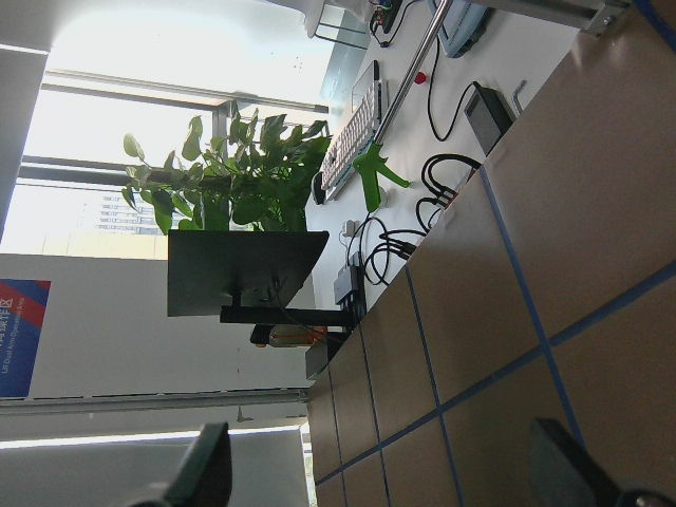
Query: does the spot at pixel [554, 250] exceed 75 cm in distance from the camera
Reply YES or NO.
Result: NO
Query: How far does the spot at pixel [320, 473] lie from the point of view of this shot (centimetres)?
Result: approximately 121.4 cm
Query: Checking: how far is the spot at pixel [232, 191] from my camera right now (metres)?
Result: approximately 2.973 m
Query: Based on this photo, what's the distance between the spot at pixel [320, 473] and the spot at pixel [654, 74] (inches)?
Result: approximately 43.9 in
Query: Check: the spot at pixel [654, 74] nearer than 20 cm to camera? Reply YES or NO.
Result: NO
